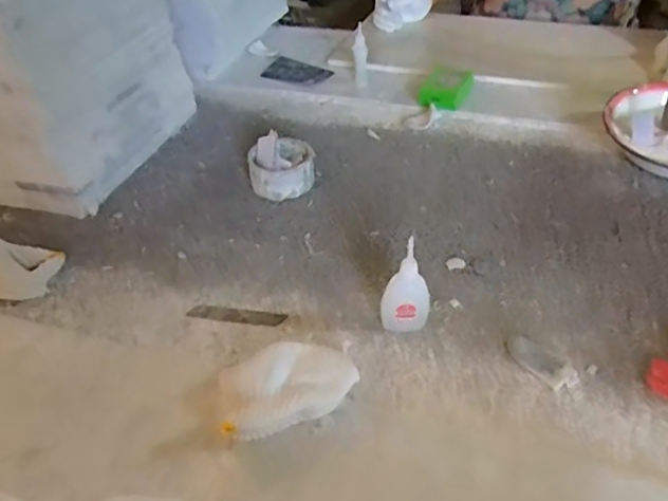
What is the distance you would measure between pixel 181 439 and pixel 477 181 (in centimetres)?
48.8

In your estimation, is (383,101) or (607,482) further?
(383,101)

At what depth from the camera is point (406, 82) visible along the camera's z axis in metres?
0.951

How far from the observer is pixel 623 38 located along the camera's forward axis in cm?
102.4

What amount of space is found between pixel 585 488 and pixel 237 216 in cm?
47.4

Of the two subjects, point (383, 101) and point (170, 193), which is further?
point (383, 101)

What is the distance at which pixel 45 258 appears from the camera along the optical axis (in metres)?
0.652

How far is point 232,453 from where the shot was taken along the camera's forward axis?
467 mm

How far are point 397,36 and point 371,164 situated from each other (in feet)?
1.405

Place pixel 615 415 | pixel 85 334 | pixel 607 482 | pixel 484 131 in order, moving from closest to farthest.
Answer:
pixel 607 482 → pixel 615 415 → pixel 85 334 → pixel 484 131

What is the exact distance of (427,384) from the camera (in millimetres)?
526

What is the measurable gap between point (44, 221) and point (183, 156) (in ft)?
0.655

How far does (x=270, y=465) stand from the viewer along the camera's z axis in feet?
1.503

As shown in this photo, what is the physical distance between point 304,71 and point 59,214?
0.470m

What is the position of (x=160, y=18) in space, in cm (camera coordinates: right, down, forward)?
(-24.9, -33.3, 84.9)

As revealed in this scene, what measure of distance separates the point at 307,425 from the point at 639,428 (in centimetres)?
27.2

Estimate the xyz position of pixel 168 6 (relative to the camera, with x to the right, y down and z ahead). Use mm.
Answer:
(-238, -351, 853)

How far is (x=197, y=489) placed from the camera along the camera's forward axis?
1.446 ft

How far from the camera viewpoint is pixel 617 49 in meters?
1.009

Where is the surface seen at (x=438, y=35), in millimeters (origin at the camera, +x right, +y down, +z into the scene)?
(199, -412, 1134)

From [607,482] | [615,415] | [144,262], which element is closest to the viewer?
[607,482]

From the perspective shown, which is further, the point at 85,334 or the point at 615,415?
the point at 85,334

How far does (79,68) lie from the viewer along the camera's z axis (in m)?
0.739
